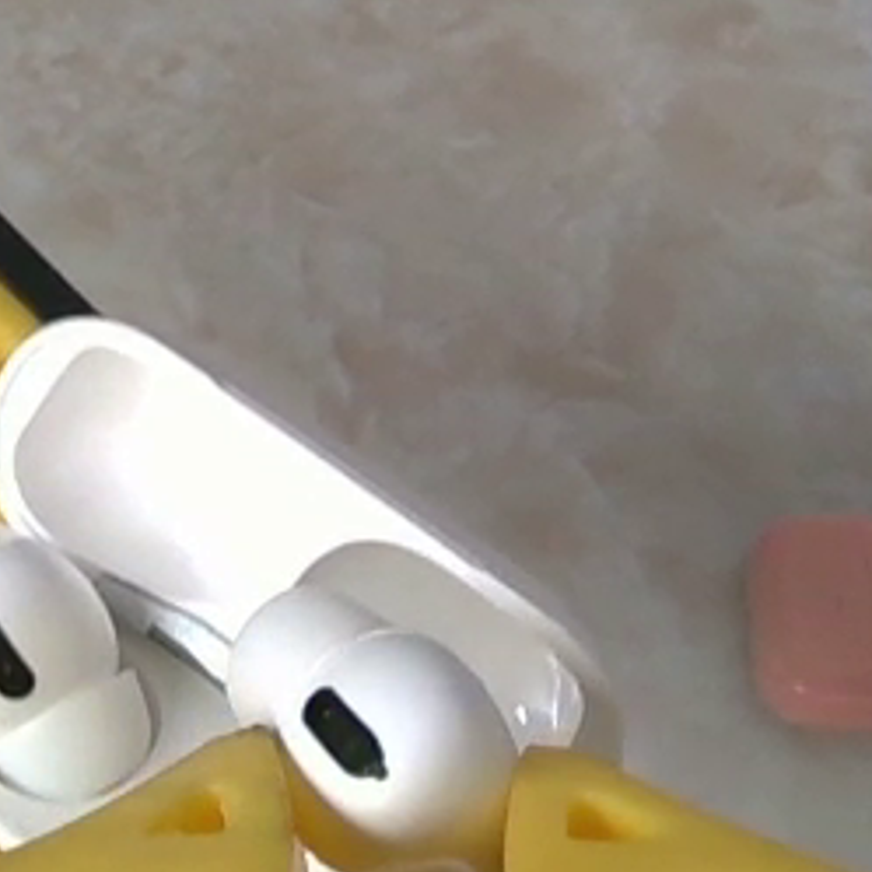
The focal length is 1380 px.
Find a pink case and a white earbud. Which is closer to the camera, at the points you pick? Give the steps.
Pink case: pixel (838, 632), depth ≈ 36.1 cm
White earbud: pixel (5, 639), depth ≈ 10.2 cm
Compare the depths: 10.2 < 36.1
Answer: white earbud
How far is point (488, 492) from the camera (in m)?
0.424
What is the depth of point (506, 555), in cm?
40.9
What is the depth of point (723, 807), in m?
0.354
